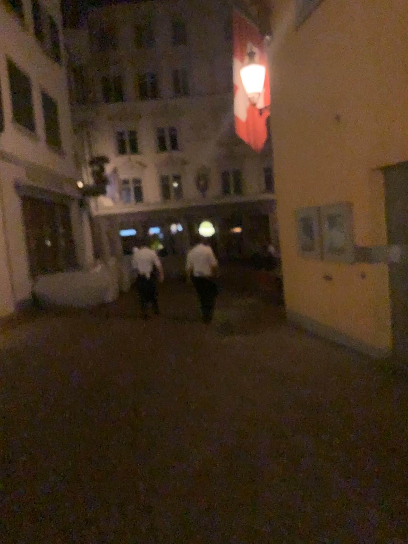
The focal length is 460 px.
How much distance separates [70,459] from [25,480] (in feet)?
1.09

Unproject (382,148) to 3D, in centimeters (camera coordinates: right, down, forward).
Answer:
(174, -114, 448)

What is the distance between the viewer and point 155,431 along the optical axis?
12.1 ft

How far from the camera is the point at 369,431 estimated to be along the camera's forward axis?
3369 millimetres

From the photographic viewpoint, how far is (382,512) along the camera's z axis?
2.44 m

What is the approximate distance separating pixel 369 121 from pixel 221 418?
10.5 feet

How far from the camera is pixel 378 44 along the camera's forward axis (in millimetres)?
4348

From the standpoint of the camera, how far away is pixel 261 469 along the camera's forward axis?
2.97 metres

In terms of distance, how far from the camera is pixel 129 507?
2662 millimetres

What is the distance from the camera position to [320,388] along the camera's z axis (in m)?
4.38

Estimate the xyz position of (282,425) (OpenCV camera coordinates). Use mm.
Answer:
(628, 1254, 3639)

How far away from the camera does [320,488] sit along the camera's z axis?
8.84 ft

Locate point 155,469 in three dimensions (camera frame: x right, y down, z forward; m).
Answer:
(-0.32, 1.36, 3.08)

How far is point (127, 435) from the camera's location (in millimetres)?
3648
